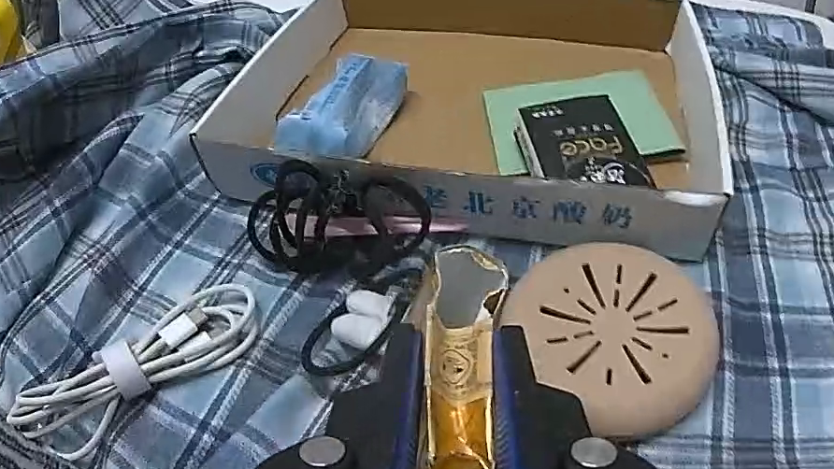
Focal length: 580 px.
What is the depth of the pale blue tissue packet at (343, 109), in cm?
29.8
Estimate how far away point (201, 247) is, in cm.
26.2
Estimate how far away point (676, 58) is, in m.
0.34
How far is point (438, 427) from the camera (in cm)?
10.5
